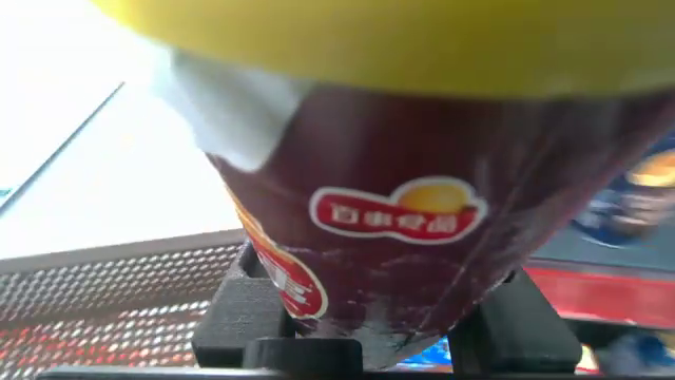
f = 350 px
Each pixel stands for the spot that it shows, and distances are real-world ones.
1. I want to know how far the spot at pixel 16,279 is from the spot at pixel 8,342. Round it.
8 centimetres
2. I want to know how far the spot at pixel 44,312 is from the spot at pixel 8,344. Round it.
4 centimetres
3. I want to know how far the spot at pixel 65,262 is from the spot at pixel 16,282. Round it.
5 centimetres
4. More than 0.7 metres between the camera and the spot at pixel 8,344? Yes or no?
No
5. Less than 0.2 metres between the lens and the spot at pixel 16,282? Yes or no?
No
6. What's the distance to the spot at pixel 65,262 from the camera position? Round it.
34 centimetres
